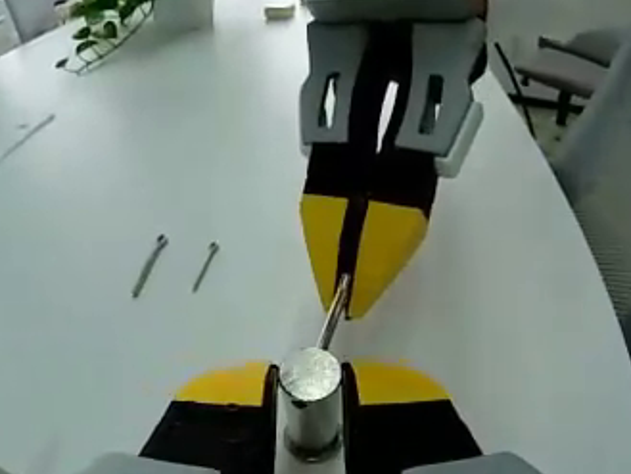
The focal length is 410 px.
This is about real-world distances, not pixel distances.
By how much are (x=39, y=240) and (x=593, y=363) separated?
380 millimetres

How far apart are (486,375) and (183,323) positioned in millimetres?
163

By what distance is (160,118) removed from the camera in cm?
41.0

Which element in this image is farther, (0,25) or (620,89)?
(0,25)

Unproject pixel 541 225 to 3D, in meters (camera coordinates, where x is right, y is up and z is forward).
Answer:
(0.167, 0.004, 0.268)

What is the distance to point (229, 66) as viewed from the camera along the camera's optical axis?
529 millimetres

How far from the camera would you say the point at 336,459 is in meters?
0.159

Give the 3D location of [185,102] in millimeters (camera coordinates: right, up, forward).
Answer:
(-153, 155, 439)

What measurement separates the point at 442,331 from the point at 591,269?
0.125 meters

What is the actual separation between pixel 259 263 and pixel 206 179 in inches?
4.21

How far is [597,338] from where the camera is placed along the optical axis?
0.193m

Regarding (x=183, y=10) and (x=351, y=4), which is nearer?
(x=351, y=4)

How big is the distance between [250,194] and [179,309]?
113 mm

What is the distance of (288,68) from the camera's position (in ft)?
1.686

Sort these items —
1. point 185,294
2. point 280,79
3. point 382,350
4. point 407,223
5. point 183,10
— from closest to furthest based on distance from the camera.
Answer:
point 407,223 < point 382,350 < point 185,294 < point 280,79 < point 183,10

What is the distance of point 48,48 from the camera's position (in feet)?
2.492

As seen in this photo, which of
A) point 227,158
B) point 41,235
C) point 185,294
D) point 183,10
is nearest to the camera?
point 185,294

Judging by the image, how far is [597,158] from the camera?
0.277 metres

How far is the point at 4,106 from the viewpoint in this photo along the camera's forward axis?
0.488 metres

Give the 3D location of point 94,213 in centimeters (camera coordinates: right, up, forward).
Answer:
(-17.2, 1.4, 28.4)

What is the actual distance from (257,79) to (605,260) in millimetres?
433

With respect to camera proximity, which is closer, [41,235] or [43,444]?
[43,444]

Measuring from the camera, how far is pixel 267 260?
0.825ft
